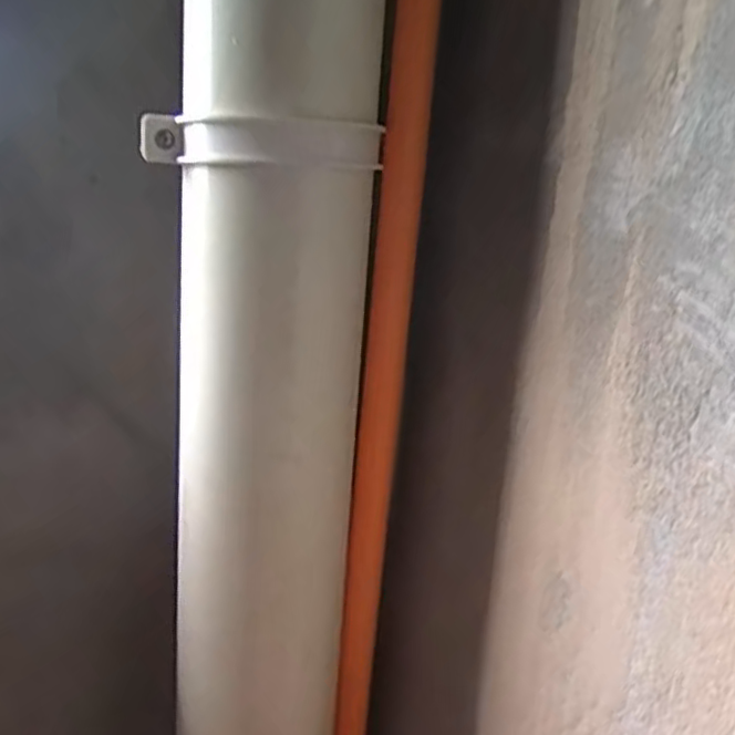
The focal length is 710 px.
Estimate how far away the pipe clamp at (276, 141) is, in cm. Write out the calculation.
Opposite edges: (139, 137), (381, 145)
Real size ≈ 14.3 cm
Size in pixels = sqrt((381 - 139)^2 + (145 - 137)^2) = 242 px
Distance = focal length * real size / size in pixels = 710 * 14.3 / 242 = 42.0 cm
